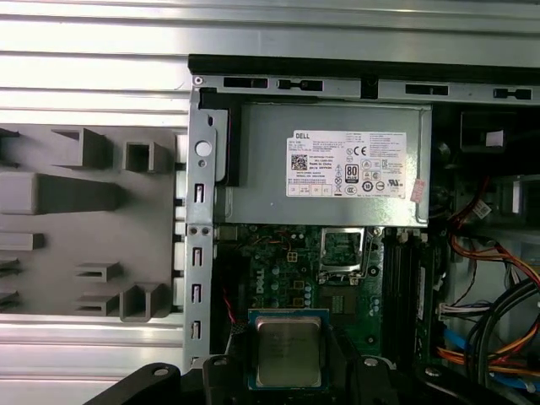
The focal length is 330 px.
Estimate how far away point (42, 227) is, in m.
0.362
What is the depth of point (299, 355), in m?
0.151
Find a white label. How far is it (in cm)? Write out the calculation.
Pixel: (331, 164)
Endpoints: (286, 163), (405, 165)
Apparent size = √((405 - 286)² + (165 - 163)²) = 119 px
True size ≈ 7.7 cm
Depth = focal length × true size / apparent size = 330 × 7.7 / 119 = 21.4 cm
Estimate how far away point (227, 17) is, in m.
0.371
